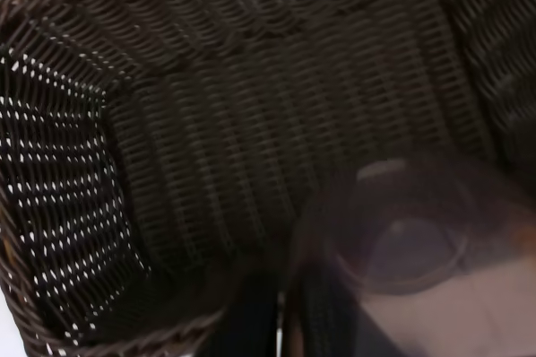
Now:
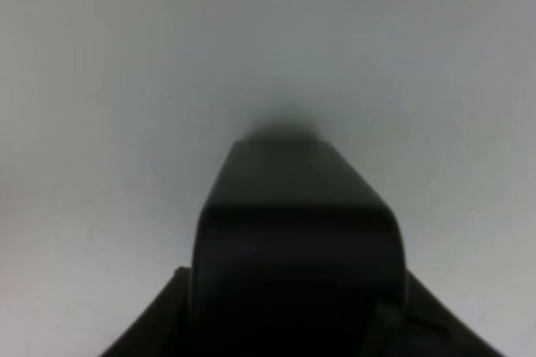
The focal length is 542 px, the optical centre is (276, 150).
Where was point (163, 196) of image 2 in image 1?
out of view
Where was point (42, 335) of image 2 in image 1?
out of view
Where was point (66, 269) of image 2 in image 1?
out of view
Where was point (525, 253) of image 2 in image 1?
out of view
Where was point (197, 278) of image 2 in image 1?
on the gripper
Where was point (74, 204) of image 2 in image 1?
out of view
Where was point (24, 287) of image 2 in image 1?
out of view
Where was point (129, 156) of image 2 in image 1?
out of view
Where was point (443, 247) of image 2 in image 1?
out of view
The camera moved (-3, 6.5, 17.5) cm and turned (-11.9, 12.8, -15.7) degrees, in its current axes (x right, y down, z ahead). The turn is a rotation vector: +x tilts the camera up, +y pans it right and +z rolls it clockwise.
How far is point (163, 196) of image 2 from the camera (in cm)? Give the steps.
In image 1: out of view, so can't triangulate
Estimated depth: about 18.9 cm
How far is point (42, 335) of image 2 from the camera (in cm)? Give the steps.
In image 1: out of view, so can't triangulate
Estimated depth: about 19.6 cm
